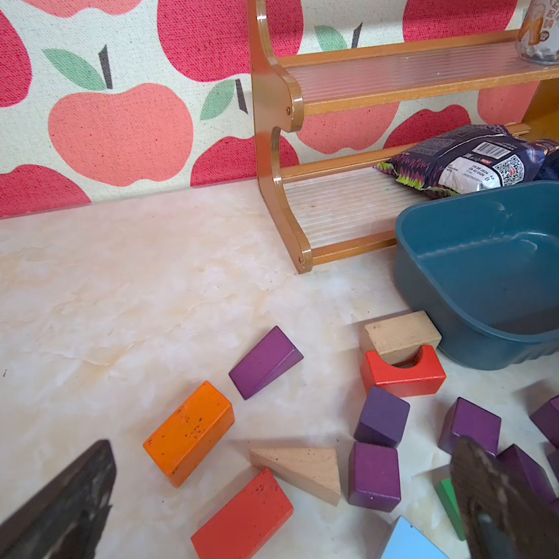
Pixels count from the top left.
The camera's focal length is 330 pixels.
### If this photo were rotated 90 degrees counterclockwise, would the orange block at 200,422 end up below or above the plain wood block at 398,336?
Below.

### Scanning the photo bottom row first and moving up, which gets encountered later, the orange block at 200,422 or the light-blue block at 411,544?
The orange block.

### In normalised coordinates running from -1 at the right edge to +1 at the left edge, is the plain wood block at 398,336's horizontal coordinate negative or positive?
Negative.

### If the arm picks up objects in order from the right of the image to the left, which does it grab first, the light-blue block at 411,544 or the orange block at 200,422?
The light-blue block.

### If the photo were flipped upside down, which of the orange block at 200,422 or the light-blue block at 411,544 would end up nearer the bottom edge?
The orange block.

